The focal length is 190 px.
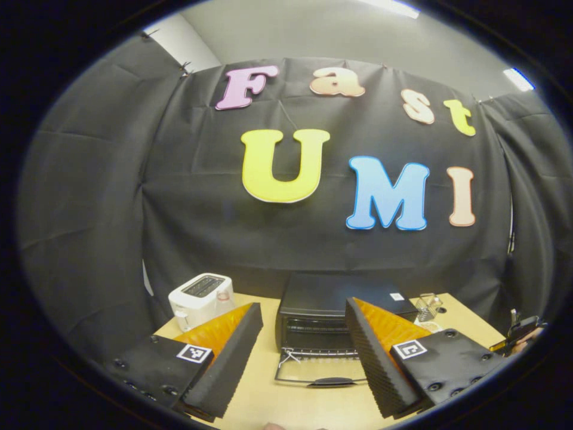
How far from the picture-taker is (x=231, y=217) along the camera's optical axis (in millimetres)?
733

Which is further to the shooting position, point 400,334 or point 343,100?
point 343,100

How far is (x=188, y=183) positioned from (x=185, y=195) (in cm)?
5.9

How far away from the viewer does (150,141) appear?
2.319 feet

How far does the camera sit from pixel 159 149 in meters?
0.73

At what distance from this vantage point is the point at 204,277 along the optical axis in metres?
0.58

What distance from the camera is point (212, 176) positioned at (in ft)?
2.42

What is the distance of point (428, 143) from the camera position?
0.63 metres

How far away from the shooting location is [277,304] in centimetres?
68.8

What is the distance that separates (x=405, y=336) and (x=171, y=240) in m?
0.91

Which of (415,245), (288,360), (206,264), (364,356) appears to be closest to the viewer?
(364,356)

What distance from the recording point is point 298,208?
70.5cm

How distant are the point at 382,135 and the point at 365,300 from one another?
70.1 centimetres

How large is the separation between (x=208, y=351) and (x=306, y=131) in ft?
2.58

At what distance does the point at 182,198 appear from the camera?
73.6 cm

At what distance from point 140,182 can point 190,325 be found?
72.6cm

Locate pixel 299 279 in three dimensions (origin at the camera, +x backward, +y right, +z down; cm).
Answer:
(-54.9, 3.7, 22.4)

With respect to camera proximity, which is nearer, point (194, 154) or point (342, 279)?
point (342, 279)

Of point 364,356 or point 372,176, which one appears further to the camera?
point 372,176

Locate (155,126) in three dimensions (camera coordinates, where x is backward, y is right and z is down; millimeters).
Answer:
(-704, -679, -514)

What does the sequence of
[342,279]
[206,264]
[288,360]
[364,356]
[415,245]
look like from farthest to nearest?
[206,264] → [415,245] → [342,279] → [288,360] → [364,356]

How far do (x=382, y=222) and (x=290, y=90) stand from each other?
77.9 centimetres

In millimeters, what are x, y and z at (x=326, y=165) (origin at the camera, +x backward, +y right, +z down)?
(-690, 151, -215)
